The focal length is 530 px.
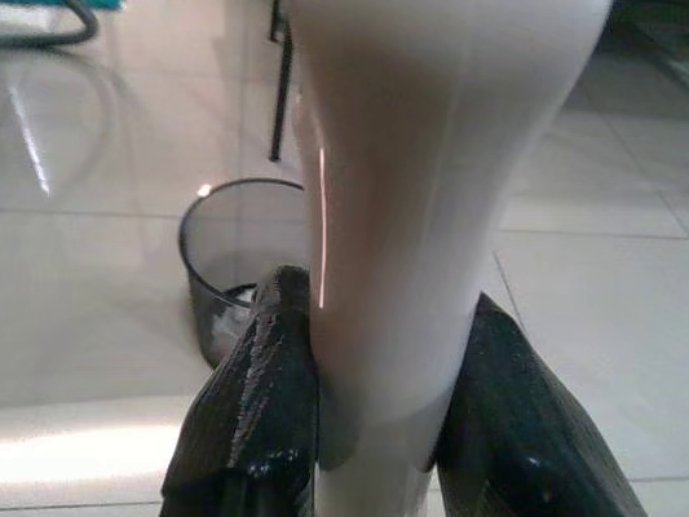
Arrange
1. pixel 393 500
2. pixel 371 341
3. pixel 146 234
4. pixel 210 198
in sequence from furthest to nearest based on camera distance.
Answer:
pixel 146 234 > pixel 210 198 > pixel 393 500 > pixel 371 341

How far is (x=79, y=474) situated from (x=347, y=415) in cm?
78.1

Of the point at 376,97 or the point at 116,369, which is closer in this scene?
the point at 376,97

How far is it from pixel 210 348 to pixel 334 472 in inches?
29.28

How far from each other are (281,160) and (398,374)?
1131 mm

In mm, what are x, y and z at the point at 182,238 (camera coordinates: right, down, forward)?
(-210, -26, 683)

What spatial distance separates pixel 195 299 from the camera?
0.719 meters

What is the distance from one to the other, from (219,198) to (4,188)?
52.5 cm

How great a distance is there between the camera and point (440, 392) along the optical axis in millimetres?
67

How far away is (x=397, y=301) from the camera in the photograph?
58 millimetres

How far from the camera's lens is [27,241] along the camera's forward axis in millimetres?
915

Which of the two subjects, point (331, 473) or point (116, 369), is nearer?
point (331, 473)

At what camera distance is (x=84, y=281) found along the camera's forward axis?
884mm

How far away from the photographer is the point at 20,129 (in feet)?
3.573

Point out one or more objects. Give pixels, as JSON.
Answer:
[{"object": "broom handle", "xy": [427, 135]}]

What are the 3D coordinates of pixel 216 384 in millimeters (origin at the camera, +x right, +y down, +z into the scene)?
(-16, 16, 66)

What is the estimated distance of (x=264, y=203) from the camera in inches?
31.49

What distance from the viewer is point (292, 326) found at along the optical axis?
72mm
